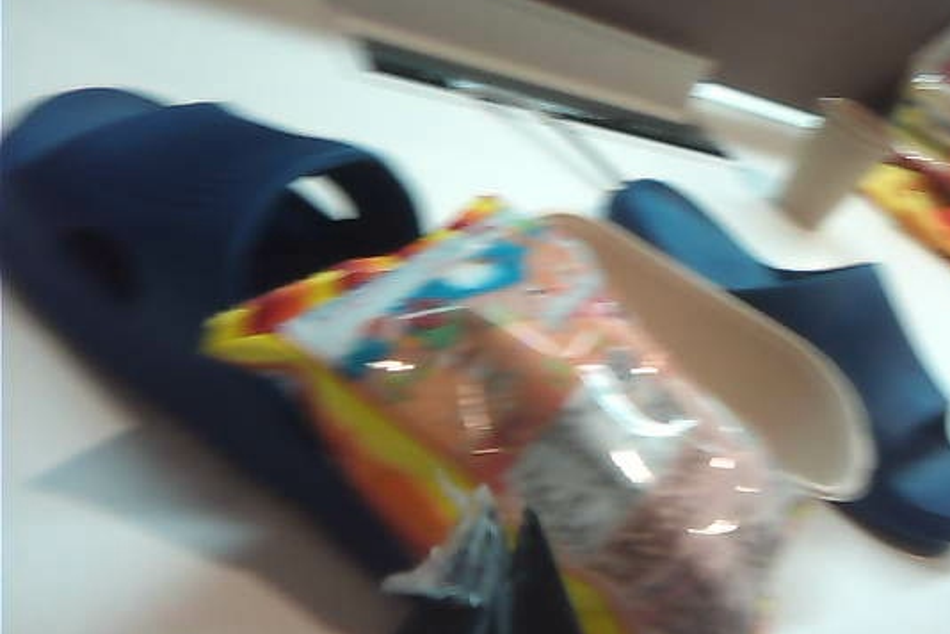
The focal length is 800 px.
The gap between the jaw tips and the dark blue rubber slipper at x=927, y=497 is about 0.365 m.
